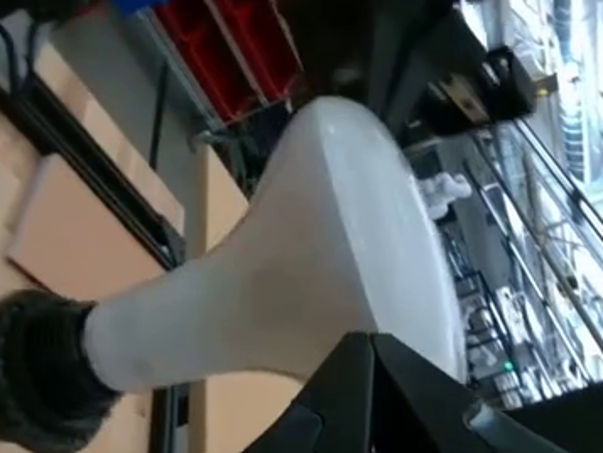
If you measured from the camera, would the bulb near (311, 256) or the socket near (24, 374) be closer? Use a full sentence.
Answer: Of the bulb near (311, 256) and the socket near (24, 374), nearest the camera position is the bulb.
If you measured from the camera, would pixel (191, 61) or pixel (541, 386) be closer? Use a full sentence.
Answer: Of pixel (191, 61) and pixel (541, 386), nearest the camera position is pixel (191, 61).
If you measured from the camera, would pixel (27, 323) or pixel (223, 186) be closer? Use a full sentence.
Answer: Of pixel (27, 323) and pixel (223, 186), nearest the camera position is pixel (27, 323).
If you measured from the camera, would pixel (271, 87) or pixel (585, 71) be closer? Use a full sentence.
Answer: Of pixel (271, 87) and pixel (585, 71), nearest the camera position is pixel (271, 87).
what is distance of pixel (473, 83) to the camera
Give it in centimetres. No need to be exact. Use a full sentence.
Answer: The camera is separated from pixel (473, 83) by 27 cm.
